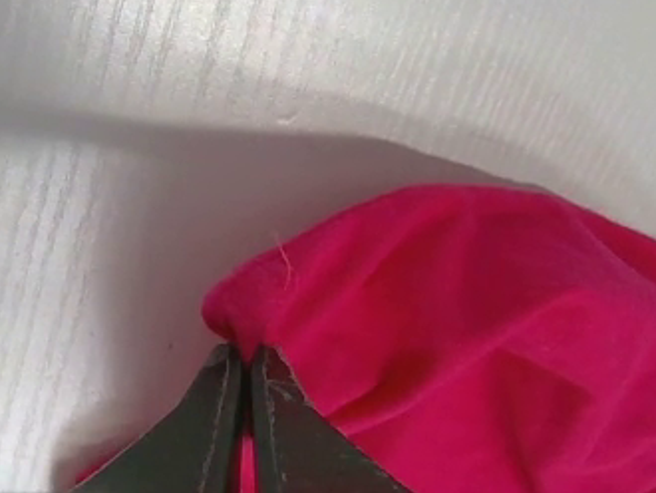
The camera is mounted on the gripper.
**So how far away from us is the spot at pixel [116, 342] in this picture in inches? A rough figure will do. Reply in plain English.**
That's 8 inches.

**Give me the range from the camera to the spot at pixel [593, 179]. Give it in inches. A rough figure will do. Reply in plain English.**
Its depth is about 9 inches.

**From where this photo was taken, how far away is the spot at pixel [577, 309] in inches? A rough figure will do. Reply in plain English.**
Looks like 9 inches.

**Let me know the depth of the spot at pixel [464, 303]. Give it in inches. A rough figure will do. Reply in plain English.**
Its depth is about 8 inches.

**What's the depth of the spot at pixel [325, 189] in this frame in inches? A rough figure will do. Reply in plain English.**
Somewhere near 8 inches.

